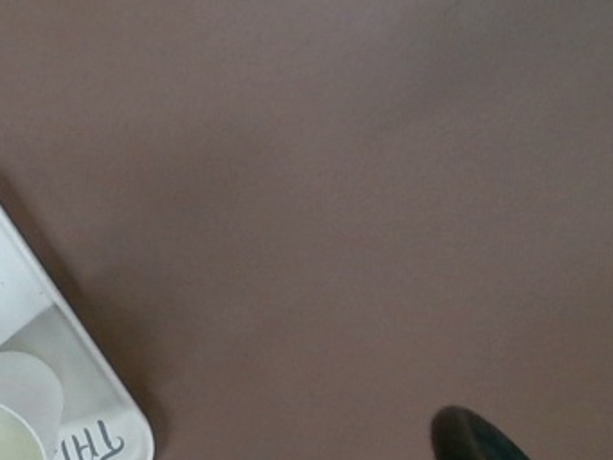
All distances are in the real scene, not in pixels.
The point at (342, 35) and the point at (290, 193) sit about 8.5cm from each other.
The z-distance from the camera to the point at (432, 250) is 39.9cm.
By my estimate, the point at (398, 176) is 38.8cm from the camera.
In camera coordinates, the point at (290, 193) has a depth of 38.3cm.
